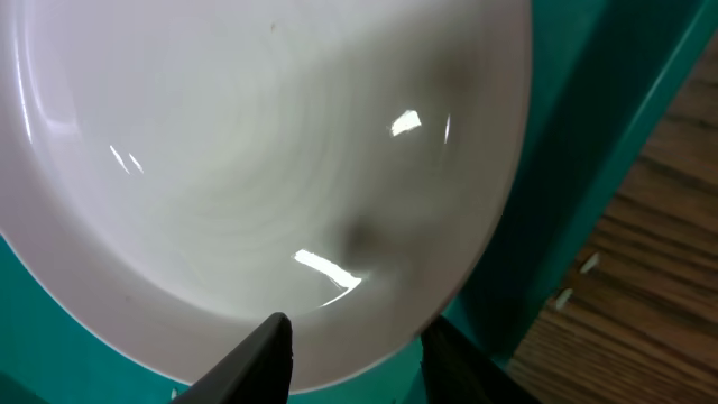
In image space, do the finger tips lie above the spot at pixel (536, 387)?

Yes.

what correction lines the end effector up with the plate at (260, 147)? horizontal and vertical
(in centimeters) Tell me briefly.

3.0 cm to the left and 3.9 cm up, roughly.

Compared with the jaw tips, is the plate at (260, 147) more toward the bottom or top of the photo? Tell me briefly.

The plate at (260, 147) is nearer the top of the photo than the jaw tips.

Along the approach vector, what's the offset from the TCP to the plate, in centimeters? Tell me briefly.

Something like 3.8 cm.

